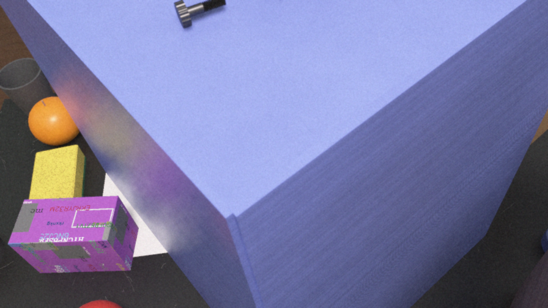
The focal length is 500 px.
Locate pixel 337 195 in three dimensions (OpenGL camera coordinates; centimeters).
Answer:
(3.2, -2.1, -25.1)

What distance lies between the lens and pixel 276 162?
214mm

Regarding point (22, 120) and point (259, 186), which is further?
point (22, 120)

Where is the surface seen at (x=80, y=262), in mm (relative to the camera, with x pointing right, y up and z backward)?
(-241, -135, -623)

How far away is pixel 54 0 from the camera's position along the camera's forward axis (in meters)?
0.30

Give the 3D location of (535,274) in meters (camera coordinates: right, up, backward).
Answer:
(0.258, -0.118, -0.493)

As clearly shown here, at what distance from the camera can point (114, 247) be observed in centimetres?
59.3

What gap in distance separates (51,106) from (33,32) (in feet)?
1.24

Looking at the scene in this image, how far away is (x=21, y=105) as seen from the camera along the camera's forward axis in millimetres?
779

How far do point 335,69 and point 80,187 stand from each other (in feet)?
1.85

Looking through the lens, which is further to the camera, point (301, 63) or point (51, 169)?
point (51, 169)

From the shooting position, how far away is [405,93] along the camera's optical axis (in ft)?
0.76

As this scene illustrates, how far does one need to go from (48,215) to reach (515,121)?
0.52m

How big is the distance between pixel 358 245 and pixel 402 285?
0.610ft

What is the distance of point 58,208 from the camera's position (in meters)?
0.61

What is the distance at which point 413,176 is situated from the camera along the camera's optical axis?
1.018 feet

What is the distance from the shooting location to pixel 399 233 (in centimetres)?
36.4

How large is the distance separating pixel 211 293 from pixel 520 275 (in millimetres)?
368

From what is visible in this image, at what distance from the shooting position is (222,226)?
0.21m

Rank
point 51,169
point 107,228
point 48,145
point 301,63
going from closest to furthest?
1. point 301,63
2. point 107,228
3. point 51,169
4. point 48,145

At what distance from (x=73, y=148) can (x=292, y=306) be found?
531 mm

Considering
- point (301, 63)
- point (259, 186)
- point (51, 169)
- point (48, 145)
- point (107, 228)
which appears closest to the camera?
point (259, 186)
